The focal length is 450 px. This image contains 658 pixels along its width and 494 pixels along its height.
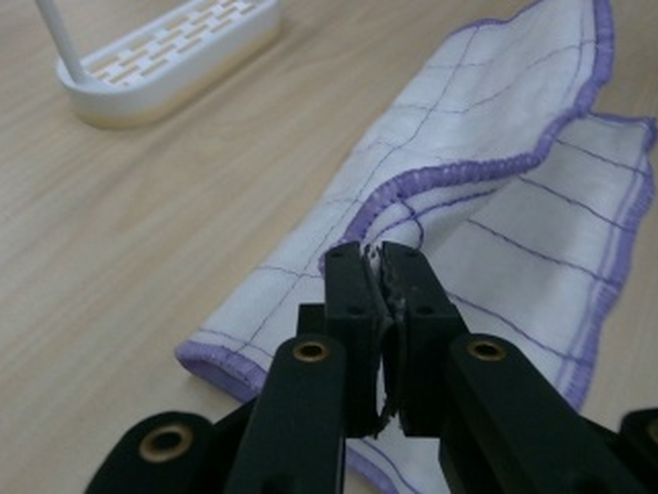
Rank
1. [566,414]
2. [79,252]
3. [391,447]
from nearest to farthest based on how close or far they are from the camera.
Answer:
1. [566,414]
2. [391,447]
3. [79,252]

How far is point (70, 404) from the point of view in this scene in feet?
0.545

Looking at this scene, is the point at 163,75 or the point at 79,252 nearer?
the point at 79,252

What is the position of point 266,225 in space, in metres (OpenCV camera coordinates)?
(-0.031, -0.011, 0.220)

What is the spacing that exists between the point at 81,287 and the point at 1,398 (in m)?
0.051

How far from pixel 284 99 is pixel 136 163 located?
0.098m

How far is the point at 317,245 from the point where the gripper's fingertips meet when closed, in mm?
99

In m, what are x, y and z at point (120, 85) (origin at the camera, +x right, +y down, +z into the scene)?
(-0.124, -0.096, 0.266)

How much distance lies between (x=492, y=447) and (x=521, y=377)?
13 millimetres

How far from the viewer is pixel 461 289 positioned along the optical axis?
19.6 centimetres

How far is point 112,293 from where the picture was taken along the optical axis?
0.640ft

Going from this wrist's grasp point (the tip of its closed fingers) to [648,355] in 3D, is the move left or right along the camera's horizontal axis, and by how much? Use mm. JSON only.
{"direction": "right", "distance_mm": 125}

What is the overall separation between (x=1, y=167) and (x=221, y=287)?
14.6 cm

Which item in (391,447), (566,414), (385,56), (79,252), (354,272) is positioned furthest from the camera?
(385,56)

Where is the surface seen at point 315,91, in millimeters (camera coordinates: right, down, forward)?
(-9, -100, 288)

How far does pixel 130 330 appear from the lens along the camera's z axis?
7.28 inches

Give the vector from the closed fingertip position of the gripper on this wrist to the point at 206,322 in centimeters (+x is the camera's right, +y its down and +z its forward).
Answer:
(-6.2, 2.4, 7.4)

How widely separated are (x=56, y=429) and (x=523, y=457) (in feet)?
0.553

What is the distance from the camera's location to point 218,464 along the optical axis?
6.0 centimetres

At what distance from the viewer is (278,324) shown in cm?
18.5

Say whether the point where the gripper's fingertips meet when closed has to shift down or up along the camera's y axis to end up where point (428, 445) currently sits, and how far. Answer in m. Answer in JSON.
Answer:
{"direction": "down", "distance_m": 0.063}

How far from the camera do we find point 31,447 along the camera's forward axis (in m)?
0.157

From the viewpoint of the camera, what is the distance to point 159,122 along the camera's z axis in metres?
0.266

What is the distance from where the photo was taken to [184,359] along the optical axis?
0.172 metres

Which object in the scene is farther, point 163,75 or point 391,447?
point 163,75

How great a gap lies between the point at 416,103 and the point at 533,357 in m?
0.165

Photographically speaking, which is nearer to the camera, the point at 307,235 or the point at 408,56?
the point at 307,235
